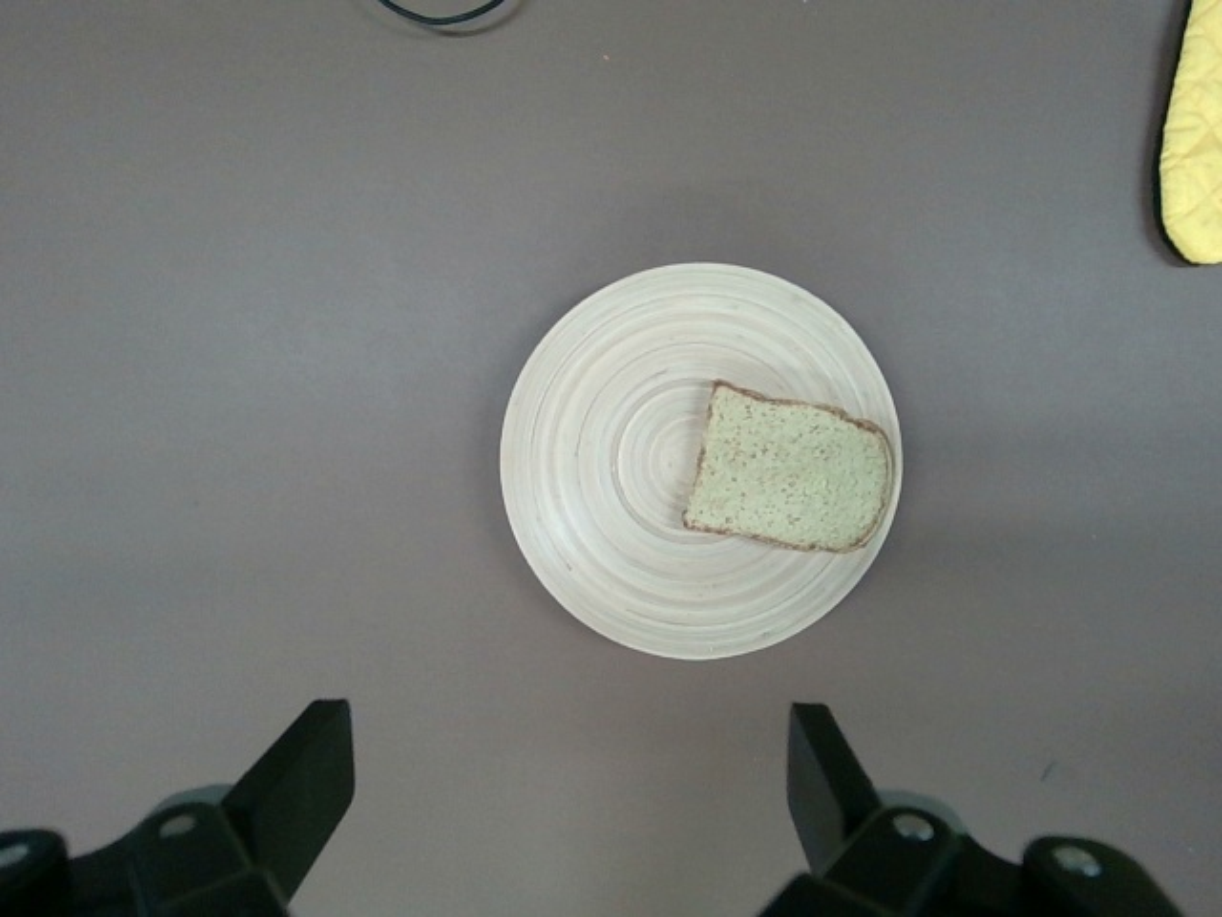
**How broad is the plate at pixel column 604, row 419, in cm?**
30.0 centimetres

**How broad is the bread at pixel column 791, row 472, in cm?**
14.0 centimetres

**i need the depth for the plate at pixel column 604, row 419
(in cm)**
57.9 centimetres

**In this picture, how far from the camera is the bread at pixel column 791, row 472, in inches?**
21.7 inches

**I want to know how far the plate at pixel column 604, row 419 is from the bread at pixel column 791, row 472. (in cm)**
14.8 centimetres

